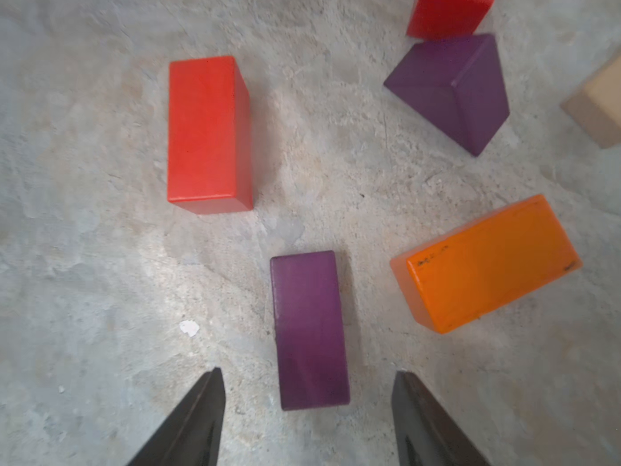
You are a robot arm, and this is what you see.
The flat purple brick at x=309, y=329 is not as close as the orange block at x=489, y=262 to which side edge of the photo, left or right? right
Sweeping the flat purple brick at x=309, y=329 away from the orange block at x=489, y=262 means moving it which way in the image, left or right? left
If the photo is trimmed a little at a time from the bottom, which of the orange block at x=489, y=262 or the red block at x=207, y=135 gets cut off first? the orange block
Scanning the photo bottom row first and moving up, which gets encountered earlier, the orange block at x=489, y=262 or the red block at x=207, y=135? the orange block
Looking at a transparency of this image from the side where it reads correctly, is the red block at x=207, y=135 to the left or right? left
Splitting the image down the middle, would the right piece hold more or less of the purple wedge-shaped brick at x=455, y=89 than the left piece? more
